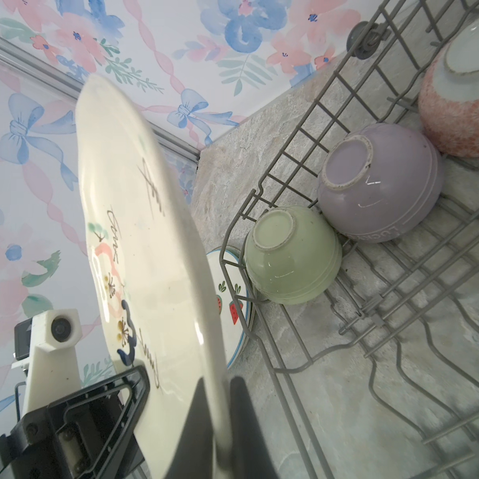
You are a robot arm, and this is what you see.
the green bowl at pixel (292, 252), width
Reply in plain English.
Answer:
The green bowl at pixel (292, 252): about 10.1 cm.
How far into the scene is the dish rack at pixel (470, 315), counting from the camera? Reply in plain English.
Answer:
Roughly 21.4 cm from the viewpoint.
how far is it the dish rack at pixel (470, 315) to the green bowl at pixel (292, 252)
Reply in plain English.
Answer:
Roughly 14.7 cm in a straight line.
